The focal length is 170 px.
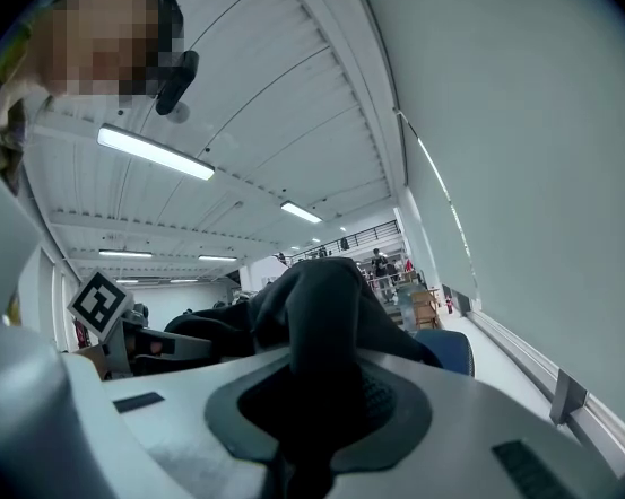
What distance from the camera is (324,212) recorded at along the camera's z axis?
4068 mm

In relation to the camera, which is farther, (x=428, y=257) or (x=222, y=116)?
(x=428, y=257)

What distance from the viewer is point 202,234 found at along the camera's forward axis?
3.44m

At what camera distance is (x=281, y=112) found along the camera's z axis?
57.71 inches

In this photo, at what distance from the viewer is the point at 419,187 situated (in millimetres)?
1887

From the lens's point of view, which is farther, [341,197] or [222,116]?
[341,197]

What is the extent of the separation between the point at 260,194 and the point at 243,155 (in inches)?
32.00

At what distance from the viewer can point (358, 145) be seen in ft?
6.90

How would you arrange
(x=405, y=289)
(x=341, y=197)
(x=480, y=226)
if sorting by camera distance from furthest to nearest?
(x=341, y=197) → (x=405, y=289) → (x=480, y=226)

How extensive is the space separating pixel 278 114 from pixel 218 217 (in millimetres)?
2274

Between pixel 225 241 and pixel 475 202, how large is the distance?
454.6cm

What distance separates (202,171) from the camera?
1.52 m

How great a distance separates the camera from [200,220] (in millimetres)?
2990

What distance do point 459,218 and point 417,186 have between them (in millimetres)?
1277

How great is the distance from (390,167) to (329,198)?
1.37 meters

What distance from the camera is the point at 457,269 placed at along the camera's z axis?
4.144 feet

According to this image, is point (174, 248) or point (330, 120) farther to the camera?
point (174, 248)

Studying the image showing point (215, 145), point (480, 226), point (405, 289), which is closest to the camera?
point (480, 226)

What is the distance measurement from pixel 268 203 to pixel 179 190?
1.40 meters

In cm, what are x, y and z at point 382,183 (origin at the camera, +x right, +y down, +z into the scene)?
(140.7, -136.4, 319.7)

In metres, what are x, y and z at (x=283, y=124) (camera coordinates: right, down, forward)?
(-0.330, -1.345, 1.620)

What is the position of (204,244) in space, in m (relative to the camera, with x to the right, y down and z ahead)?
(-2.771, -0.156, 4.002)

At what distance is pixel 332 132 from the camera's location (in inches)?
72.73
